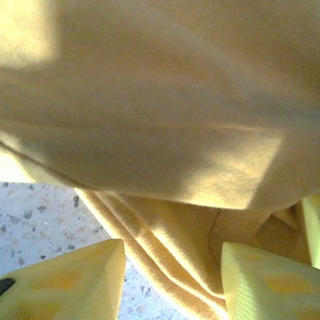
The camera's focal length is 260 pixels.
For the arm to point straight at the t-shirt located at (176,233), its up/down shift in the gripper's own frame is 6 mm up.
Relative to the camera, the t-shirt located at (176,233) sits at a depth of 95 mm.
